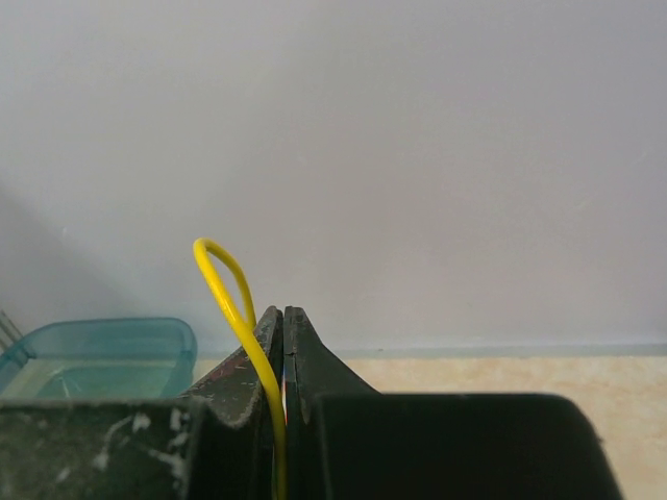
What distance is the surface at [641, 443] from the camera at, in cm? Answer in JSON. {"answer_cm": 50.8}
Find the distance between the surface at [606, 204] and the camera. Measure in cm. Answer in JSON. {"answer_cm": 51.8}
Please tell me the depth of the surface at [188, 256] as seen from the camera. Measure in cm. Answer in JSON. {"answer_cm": 65.6}
